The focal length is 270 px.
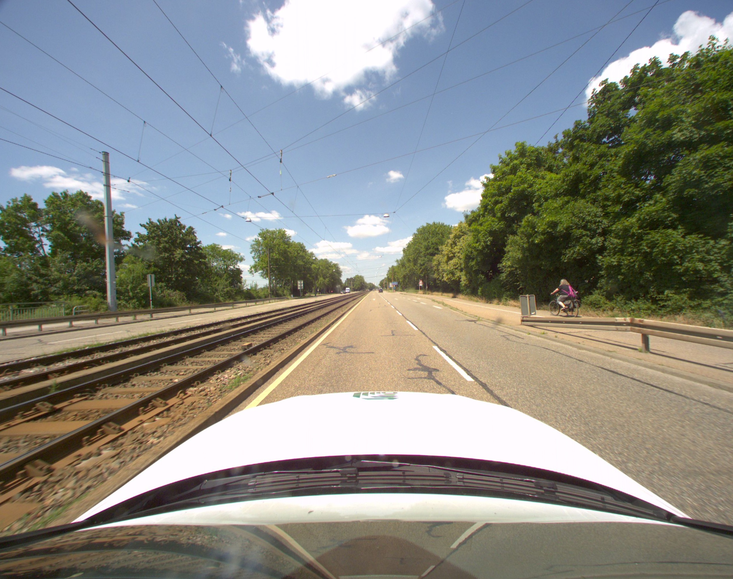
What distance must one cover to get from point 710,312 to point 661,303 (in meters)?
1.34

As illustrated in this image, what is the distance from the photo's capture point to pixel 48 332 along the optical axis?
14618 millimetres

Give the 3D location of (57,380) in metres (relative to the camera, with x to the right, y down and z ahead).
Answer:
(-5.75, 1.67, 5.02)

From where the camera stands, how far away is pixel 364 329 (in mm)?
10959

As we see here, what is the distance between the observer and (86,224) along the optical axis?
74.3 ft

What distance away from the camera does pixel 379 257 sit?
5691cm

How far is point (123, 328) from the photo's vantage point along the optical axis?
16775 mm

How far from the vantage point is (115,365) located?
247 inches

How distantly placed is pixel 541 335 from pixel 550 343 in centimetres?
72

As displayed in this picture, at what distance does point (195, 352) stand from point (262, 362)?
2.05 metres

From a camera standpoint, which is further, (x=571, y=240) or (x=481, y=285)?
(x=481, y=285)

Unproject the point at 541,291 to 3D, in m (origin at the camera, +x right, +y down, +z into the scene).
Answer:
(10.14, 0.24, 16.38)

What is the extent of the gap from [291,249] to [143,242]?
36.5 m

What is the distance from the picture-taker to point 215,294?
39.6 m

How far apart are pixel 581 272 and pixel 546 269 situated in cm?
245

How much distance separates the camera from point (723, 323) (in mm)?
7635

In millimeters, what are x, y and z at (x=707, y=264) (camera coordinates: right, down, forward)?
(10367, -716, 8478)

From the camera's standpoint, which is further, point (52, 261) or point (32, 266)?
point (52, 261)

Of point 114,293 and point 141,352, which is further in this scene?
point 114,293

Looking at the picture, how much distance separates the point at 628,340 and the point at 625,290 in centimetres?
547

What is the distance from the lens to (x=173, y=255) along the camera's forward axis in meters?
30.5

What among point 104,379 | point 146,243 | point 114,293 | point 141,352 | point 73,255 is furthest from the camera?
point 146,243

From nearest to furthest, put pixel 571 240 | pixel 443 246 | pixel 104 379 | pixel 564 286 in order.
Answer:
pixel 104 379 < pixel 564 286 < pixel 571 240 < pixel 443 246
